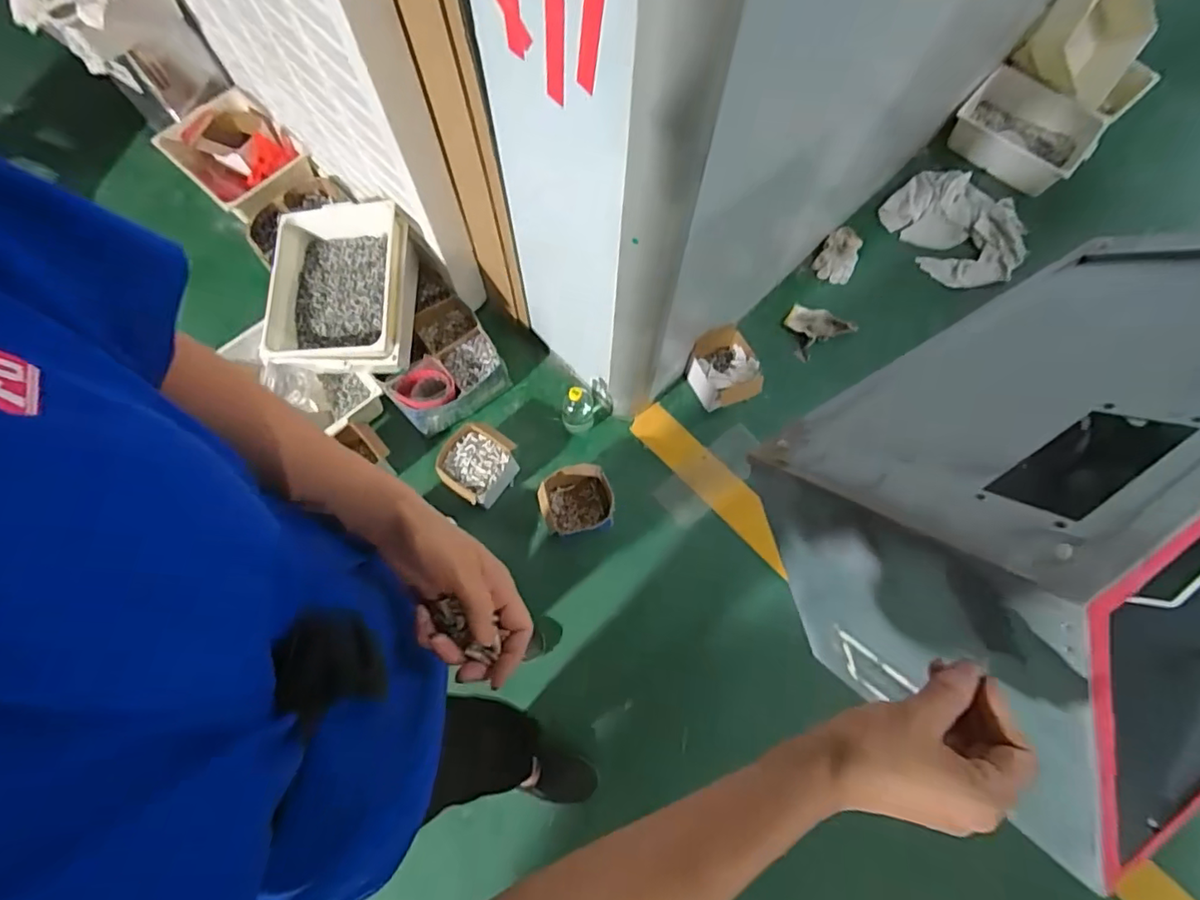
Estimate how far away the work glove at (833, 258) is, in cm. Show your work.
Edge pixels: (852, 228), (822, 281)
Real size ≈ 17.2 cm
Size in the image = √((852 − 822)² + (281 − 228)²) = 61 px
Focal length ≈ 570 px
Distance = focal length × real size / size in the image = 570 × 17.2 / 61 = 160.7 cm
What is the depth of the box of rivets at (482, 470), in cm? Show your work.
Edge pixels: (446, 440), (509, 485)
Real size ≈ 18.3 cm
Size in the image = √((509 − 446)² + (485 − 440)²) = 77 px
Distance = focal length × real size / size in the image = 570 × 18.3 / 77 = 135.5 cm
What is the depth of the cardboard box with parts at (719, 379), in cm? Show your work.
Edge pixels: (706, 332), (741, 402)
Real size ≈ 19.4 cm
Size in the image = √((741 − 706)² + (402 − 332)²) = 78 px
Distance = focal length × real size / size in the image = 570 × 19.4 / 78 = 141.8 cm
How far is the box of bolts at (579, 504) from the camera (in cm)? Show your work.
Edge pixels: (537, 499), (614, 499)
Real size ≈ 17.8 cm
Size in the image = 614 − 537 = 77 px
Distance = focal length × real size / size in the image = 570 × 17.8 / 77 = 131.8 cm
